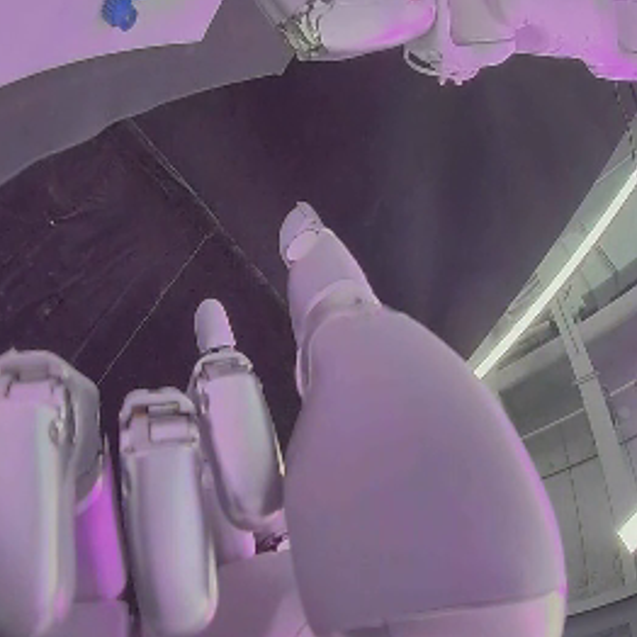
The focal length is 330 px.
Is the spot at pixel x=234, y=13 in excess of 150 millimeters from the lens?

yes

So how far is the spot at pixel x=254, y=20 from the spot at pixel x=49, y=198 in millimeters?

About 564 millimeters apart.

The spot at pixel x=108, y=88 further away than the spot at pixel x=570, y=538?

no

The spot at pixel x=49, y=198 — depth in millimeters?

Depth: 591 millimeters.

Does the spot at pixel x=305, y=105 appear deeper in the image than the spot at pixel x=254, y=20?

yes

How far is the spot at pixel x=234, y=13 away from the spot at pixel x=108, y=88 in millimeters?

Roughly 200 millimeters.

What's the camera's distance to the spot at pixel x=137, y=105 in millimeters?

That's 307 millimeters.

Please estimate how far the spot at pixel x=305, y=105 lies from the spot at pixel x=137, y=105. Answer in millimeters.

I get 596 millimeters.

